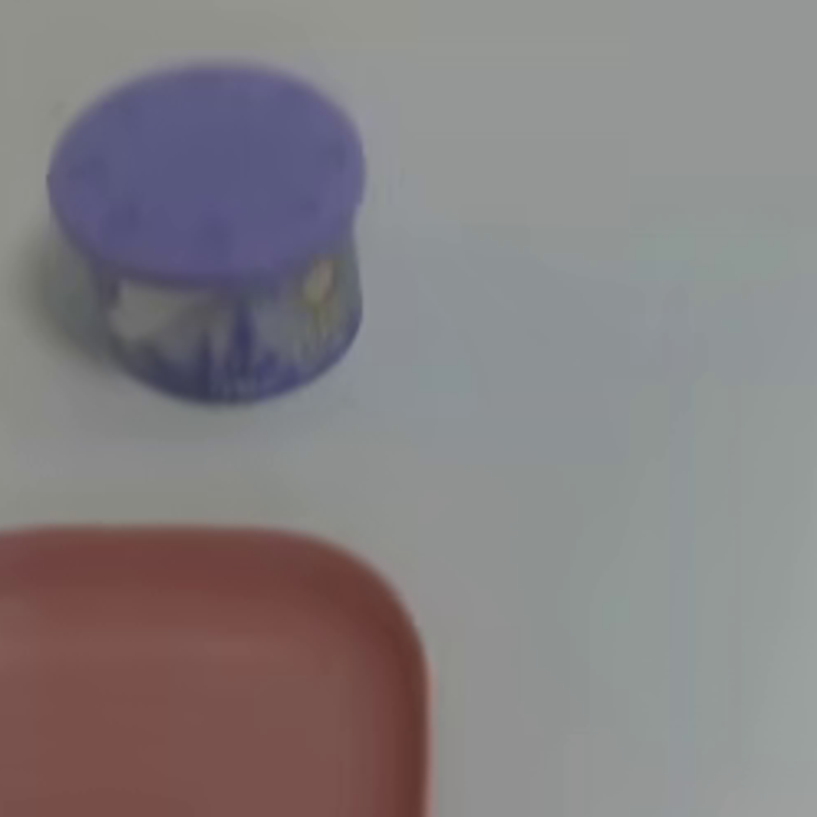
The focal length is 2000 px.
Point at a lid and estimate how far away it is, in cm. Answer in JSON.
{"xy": [202, 179], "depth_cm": 49.4}
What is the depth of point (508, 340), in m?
0.538
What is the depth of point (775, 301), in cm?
55.2
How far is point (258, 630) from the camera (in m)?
0.473
